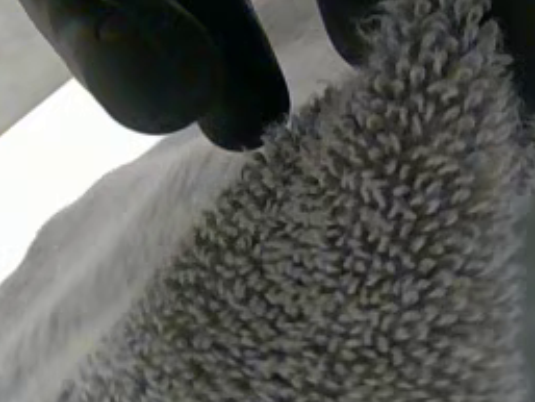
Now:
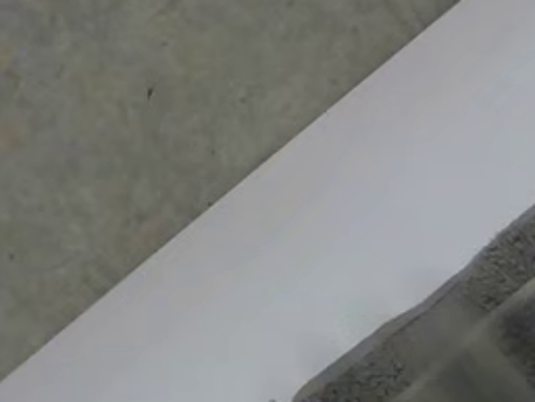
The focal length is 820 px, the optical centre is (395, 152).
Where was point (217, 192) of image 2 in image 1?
out of view
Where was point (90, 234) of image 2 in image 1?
out of view
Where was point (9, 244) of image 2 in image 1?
out of view
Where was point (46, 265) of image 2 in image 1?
out of view
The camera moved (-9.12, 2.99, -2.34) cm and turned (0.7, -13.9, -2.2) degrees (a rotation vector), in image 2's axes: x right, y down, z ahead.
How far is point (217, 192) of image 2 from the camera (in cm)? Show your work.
Match in image 1: out of view, so can't triangulate
Depth: about 64.9 cm
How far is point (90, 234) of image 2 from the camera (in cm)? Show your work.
Match in image 1: out of view, so can't triangulate
Depth: about 61.6 cm
